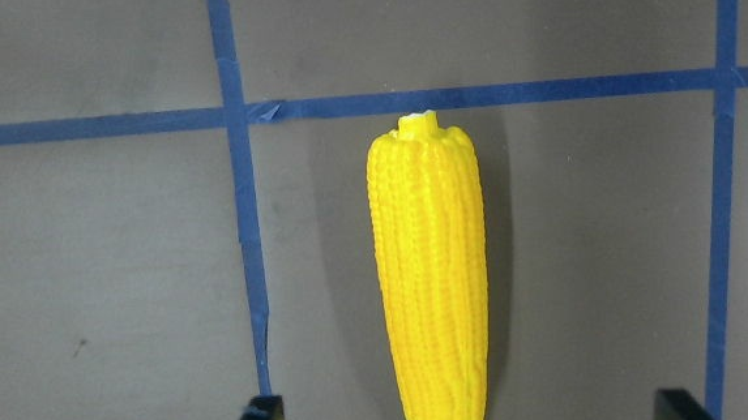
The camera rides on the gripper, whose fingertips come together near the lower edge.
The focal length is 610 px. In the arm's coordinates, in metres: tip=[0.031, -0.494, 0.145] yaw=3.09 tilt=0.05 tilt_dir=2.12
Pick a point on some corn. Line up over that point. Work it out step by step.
Corn: at (424, 188)
Spot straight below the gripper: (442, 284)
Offset right in the image ≈ -0.007 m
Offset up in the image ≈ 0.043 m
Image right, in the arm's axes = (cos(yaw), sin(yaw)) = (cos(3.09), sin(3.09)) = (-0.999, 0.052)
Image up, in the arm's axes = (-sin(yaw), cos(yaw)) = (-0.052, -0.999)
Move = offset right * image right + offset up * image up = -0.007 * (-0.999, 0.052) + 0.043 * (-0.052, -0.999) = (0.005, -0.043) m
Target = tip + move = (0.031, -0.494) + (0.005, -0.043) = (0.036, -0.537) m
Length of the move = sqrt(0.005^2 + (-0.043)^2) = 0.043 m
Already lined up (within 0.02 m)? 0.043 >= 0.02, so no
